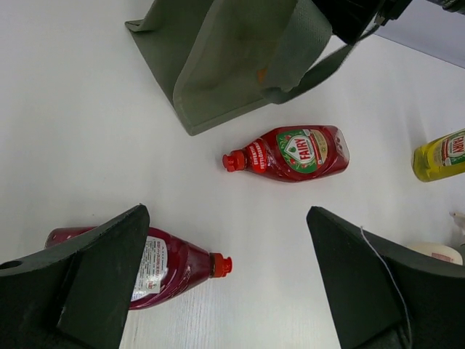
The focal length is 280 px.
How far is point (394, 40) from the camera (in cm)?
70.3
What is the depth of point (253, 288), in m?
0.390
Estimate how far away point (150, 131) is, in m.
0.407
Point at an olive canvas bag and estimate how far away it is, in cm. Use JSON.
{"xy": [219, 65], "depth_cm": 36.2}
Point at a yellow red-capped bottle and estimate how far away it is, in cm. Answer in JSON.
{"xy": [439, 154], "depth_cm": 53.2}
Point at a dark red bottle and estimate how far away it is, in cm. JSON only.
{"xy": [167, 265], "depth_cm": 31.8}
